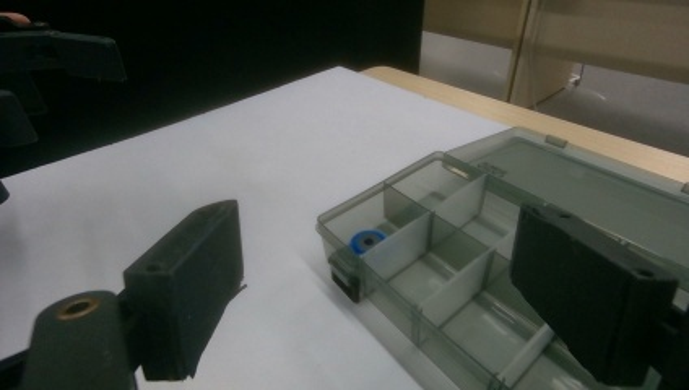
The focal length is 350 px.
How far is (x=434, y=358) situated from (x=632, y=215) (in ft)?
0.693

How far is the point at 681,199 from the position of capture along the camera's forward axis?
282mm

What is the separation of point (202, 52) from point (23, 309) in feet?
1.841

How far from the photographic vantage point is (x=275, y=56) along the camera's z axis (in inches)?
31.63

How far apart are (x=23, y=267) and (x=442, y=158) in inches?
14.36

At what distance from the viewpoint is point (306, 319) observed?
23.3 cm

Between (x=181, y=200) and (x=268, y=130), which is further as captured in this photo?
(x=268, y=130)

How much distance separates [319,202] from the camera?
1.081 ft

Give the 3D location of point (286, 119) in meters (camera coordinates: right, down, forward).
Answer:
(-0.076, -0.101, 0.474)

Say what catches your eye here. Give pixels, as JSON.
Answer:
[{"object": "blue ring", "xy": [368, 241]}]

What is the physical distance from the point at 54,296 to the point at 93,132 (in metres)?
0.453

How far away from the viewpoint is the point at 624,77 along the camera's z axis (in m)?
1.943

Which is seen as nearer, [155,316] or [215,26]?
[155,316]

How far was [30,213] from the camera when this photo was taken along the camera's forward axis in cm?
35.2

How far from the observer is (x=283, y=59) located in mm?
824

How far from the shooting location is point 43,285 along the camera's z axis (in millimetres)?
277

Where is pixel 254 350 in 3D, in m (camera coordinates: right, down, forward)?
(-0.056, 0.097, 0.219)

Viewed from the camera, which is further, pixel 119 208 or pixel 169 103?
pixel 169 103
